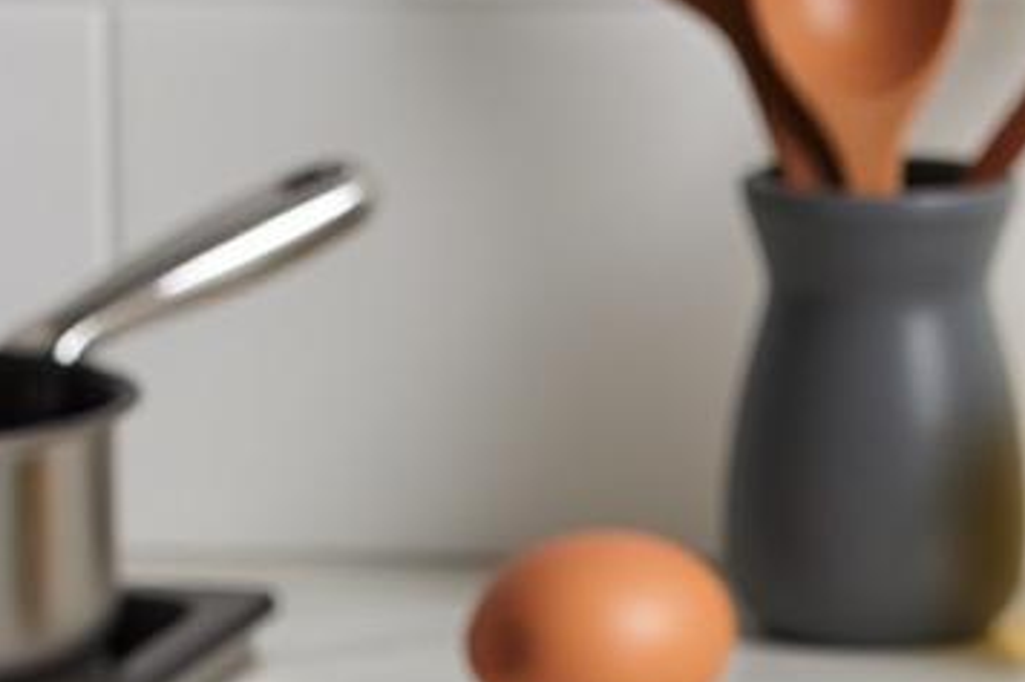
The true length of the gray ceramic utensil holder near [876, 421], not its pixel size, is 0.1 meters.
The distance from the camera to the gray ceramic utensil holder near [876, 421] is 1.8 meters.
